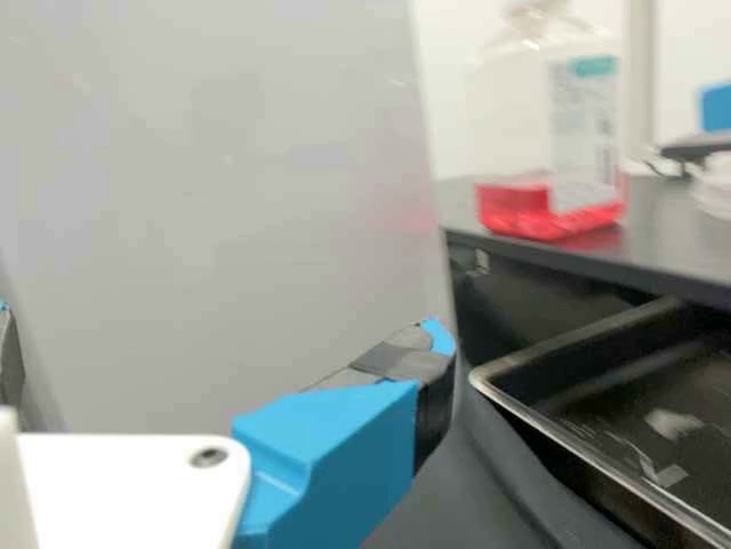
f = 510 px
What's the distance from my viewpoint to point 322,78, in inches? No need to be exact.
12 in
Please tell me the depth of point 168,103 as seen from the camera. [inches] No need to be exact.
10 in
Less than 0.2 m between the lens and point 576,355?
no
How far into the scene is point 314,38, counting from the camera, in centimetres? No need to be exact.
29 cm
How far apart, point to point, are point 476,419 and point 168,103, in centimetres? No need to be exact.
27 cm
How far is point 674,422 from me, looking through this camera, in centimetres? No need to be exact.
37 cm
